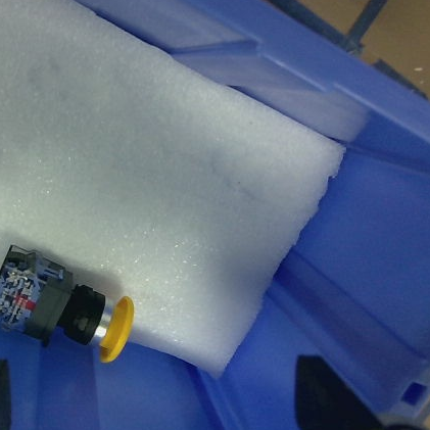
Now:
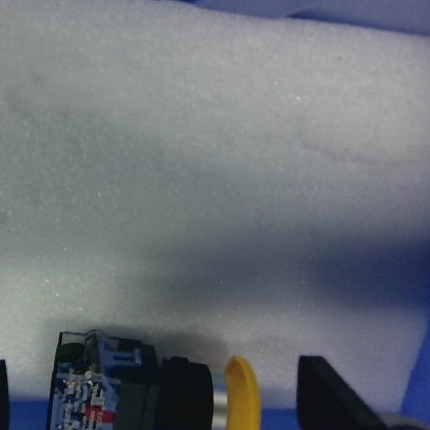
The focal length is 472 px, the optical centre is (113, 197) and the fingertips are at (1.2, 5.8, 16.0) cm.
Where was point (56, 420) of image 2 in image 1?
out of view
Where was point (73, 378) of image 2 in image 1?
[15, 272]
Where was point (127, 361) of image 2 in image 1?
[53, 274]
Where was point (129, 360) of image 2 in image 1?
[55, 274]
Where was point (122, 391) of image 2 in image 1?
[44, 291]
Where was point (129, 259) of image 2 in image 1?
[74, 209]
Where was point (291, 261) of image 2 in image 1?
[181, 245]
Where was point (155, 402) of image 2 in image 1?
[64, 305]
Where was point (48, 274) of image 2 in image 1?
[17, 201]
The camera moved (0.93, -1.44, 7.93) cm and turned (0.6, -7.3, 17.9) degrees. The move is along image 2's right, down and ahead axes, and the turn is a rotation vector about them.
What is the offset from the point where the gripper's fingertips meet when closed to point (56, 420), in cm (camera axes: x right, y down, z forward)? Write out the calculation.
Same point in image 1: out of view, so can't triangulate
Depth by eye ~ 17.0 cm
Right of the camera = (x - centre x) * depth / focal length = (56 - 113) * 17.0 / 472 = -2.1 cm
Down from the camera = (y - centre y) * depth / focal length = (420 - 197) * 17.0 / 472 = 8.0 cm
From the fingertips = (right, down, depth) - fingertips = (-2.1, 8.0, 17.0) - (1.2, 5.8, 16.0) = (-3.3, 2.2, 1.0) cm
Between the fingers? no
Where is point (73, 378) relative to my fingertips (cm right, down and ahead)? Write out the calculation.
Same point in image 1: (15, 272)
Lens distortion: small
Corrected for the turn = (15, 272) rotated by (-0.6, 7.3, -17.9) degrees = (103, 293)
Shift in y = 293 - 378 = -85 px
Pixels from centre = 293 - 197 = 96 px
Depth = (focal length * move down - pixels from centre * move ahead) / shift = (472 * (-1.44) - 96 * 7.93) / (-85) = (-679.68 - 761.28) / (-85) = -1440.96 / (-85) = 17.0 cm
Right of the camera = (x - centre x) * depth / focal length = (73 - 113) * 17.0 / 472 = -1.4 cm
Down from the camera = (y - centre y) * depth / focal length = (378 - 197) * 17.0 / 472 = 6.5 cm
From the fingertips = (right, down, depth) - fingertips = (-1.4, 6.5, 17.0) - (1.2, 5.8, 16.0) = (-2.6, 0.7, 1.0) cm
Between the fingers? maybe
